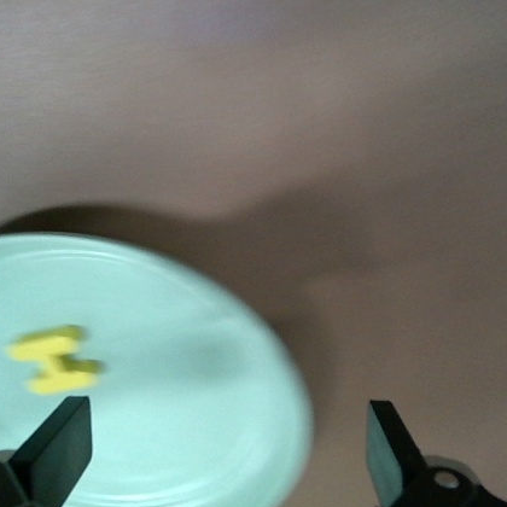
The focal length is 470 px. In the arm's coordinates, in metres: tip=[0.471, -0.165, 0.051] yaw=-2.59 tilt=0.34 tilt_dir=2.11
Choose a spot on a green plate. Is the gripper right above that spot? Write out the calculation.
Green plate: pixel (203, 417)
Spot straight below the gripper: (236, 339)
Error right in the image ≈ -0.018 m
Error up in the image ≈ -0.051 m
Image right, in the arm's axes = (cos(yaw), sin(yaw)) = (cos(-2.59), sin(-2.59)) = (-0.852, -0.524)
Image up, in the arm's axes = (-sin(yaw), cos(yaw)) = (0.524, -0.852)
Move = error right × image right + error up × image up = -0.018 × (-0.852, -0.524) + (-0.051) × (0.524, -0.852) = (-0.011, 0.053) m
Goal = tip + move = (0.471, -0.165) + (-0.011, 0.053) = (0.460, -0.112) m
Distance to move = √((-0.011)² + 0.053²) = 0.054 m
Lined up (within 0.02 m)? 0.054 ≥ 0.02, so no
